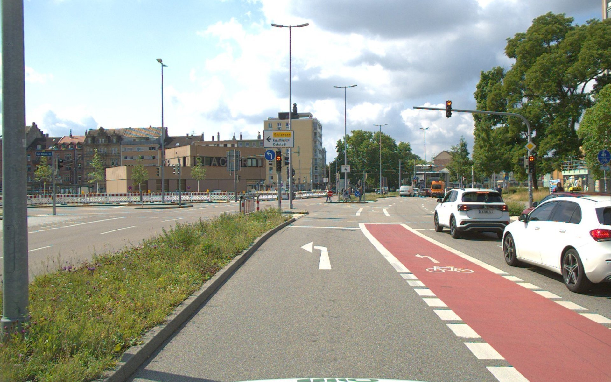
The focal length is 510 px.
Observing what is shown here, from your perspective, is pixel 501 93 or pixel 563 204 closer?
pixel 563 204

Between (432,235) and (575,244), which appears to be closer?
(575,244)

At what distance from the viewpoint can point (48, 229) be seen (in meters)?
19.7

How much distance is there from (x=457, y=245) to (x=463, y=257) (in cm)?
247

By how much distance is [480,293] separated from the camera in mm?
7662

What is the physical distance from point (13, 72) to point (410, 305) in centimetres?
514

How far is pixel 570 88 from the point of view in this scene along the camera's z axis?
5534 cm

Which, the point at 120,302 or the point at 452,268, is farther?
the point at 452,268

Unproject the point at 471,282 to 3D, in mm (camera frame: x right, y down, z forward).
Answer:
(2691, 1507, 8598)

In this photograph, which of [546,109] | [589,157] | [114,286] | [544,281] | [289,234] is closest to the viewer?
[114,286]

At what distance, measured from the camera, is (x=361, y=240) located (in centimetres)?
1534

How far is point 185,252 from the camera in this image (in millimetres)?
9620

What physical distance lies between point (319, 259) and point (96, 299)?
5.79m

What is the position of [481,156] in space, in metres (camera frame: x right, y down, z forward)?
(11.71, -2.07, 35.18)

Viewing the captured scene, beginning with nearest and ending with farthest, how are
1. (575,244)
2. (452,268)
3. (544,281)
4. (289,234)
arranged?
(575,244) < (544,281) < (452,268) < (289,234)

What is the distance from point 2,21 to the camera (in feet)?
14.6

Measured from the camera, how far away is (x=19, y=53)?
455cm

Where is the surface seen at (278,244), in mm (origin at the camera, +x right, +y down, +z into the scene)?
(-857, 1451, 13879)

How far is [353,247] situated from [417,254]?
1859 mm

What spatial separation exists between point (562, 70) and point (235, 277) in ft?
177

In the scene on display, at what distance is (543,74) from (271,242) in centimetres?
4976

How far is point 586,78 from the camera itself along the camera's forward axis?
177 feet

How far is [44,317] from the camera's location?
202 inches
